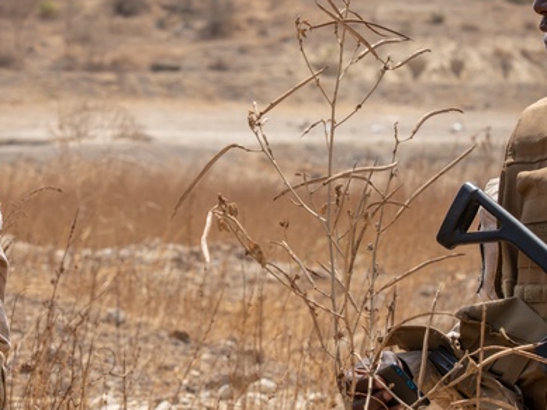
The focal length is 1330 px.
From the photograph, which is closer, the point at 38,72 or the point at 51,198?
the point at 51,198

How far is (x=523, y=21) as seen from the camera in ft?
98.9

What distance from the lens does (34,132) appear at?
18.3m

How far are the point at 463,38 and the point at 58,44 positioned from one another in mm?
8496

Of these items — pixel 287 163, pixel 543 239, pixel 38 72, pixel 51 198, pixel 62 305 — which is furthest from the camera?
pixel 38 72

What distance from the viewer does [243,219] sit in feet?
31.9

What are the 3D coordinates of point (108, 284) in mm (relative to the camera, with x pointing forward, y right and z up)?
(7445, -921, -445)

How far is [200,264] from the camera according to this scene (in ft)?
28.6

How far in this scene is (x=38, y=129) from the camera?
1869 centimetres

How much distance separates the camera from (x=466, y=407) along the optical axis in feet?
9.26

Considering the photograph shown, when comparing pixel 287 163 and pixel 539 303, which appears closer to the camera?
pixel 539 303

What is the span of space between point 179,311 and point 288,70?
18.6 m

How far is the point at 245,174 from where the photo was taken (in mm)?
15076

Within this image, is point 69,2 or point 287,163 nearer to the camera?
point 287,163

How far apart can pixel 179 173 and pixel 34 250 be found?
4373mm

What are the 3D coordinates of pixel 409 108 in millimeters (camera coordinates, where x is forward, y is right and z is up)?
(24953, 2544, 1796)

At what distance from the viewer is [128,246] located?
9432 millimetres

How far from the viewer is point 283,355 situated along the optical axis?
21.2 ft

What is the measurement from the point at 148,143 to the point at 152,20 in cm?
1277

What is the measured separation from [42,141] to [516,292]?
14.7 m

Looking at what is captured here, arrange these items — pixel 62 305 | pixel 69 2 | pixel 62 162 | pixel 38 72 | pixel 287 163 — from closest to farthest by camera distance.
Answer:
pixel 62 305 < pixel 62 162 < pixel 287 163 < pixel 38 72 < pixel 69 2

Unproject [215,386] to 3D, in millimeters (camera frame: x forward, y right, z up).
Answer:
(5864, -254, -803)

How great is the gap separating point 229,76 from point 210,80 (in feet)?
1.75
